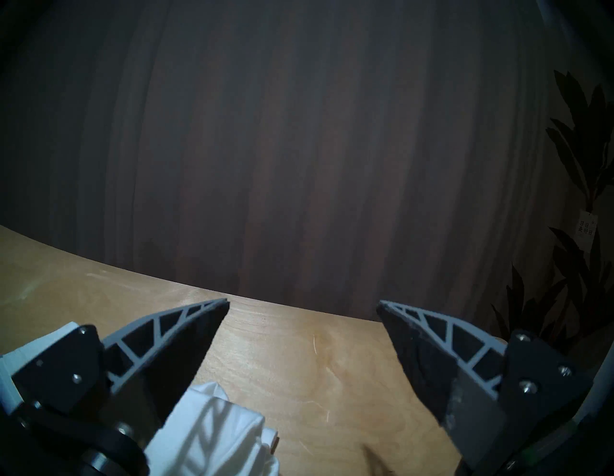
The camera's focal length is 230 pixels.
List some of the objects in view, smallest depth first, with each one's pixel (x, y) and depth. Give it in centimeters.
white cloth: [205, 434], 9.8 cm
gray curtain: [341, 157], 78.4 cm

